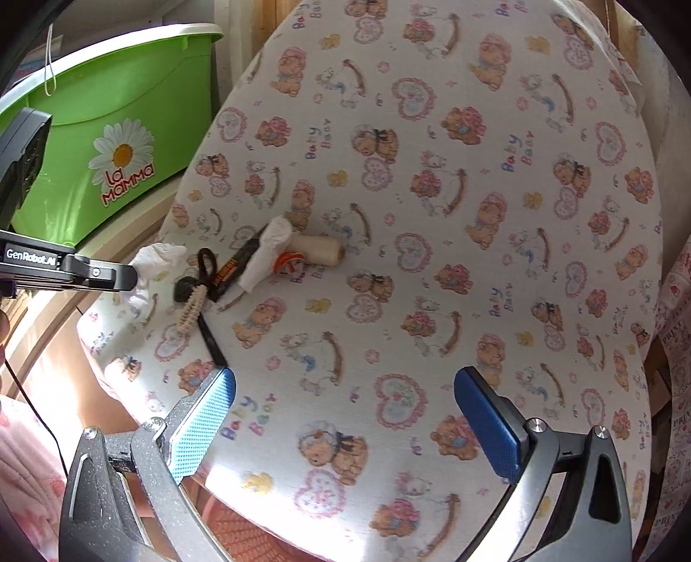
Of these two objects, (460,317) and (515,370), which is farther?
(460,317)

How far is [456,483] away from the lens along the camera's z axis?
0.108 meters

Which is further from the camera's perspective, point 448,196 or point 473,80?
point 448,196

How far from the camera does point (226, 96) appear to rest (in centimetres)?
36.9

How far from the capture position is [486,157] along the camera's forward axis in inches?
6.46

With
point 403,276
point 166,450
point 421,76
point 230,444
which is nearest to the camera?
point 166,450

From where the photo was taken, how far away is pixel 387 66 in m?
0.149

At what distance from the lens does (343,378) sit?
159 millimetres

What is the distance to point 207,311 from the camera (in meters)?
0.193

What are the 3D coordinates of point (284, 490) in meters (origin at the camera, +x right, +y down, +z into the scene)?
(-0.032, 0.105, 0.108)

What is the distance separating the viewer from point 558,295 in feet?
0.631

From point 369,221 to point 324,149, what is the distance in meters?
0.077

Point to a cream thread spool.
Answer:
[320,251]

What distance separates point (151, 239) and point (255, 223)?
0.203 meters

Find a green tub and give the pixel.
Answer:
(108, 130)

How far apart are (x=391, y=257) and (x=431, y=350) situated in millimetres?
94

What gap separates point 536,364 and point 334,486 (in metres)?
0.166

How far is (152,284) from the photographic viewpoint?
0.705ft

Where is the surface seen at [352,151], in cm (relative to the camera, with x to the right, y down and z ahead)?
(0.6, -11.8, 20.2)
